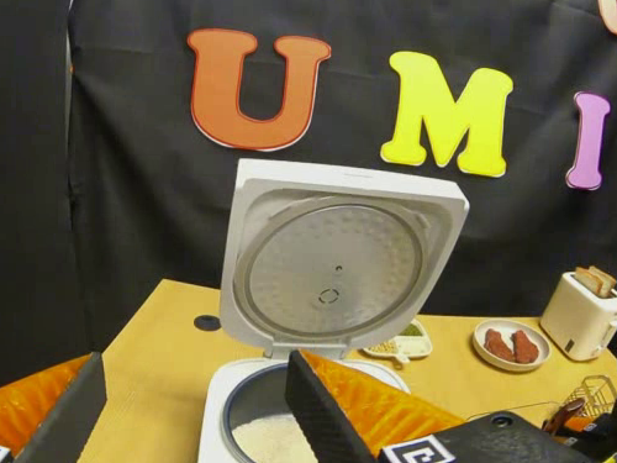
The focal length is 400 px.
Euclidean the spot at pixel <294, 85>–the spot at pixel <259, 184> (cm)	58.1
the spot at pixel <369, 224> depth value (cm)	36.7
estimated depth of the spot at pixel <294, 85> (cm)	80.8
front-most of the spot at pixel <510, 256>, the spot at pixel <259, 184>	spot at pixel <259, 184>
